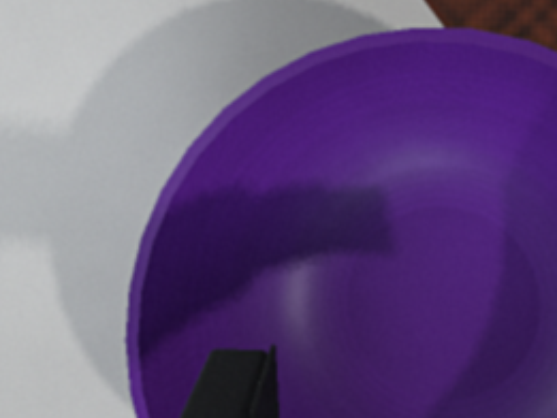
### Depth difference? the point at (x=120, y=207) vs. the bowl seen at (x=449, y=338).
1.3 in.

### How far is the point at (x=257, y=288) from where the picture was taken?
7.5 in.

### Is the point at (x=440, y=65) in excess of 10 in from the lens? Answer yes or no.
No.

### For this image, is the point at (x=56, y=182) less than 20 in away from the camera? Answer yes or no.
Yes.

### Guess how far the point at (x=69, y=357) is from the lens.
9.0 in.

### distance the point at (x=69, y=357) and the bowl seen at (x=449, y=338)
4.6 in.

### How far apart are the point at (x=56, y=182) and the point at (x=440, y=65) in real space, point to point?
5.1 in.

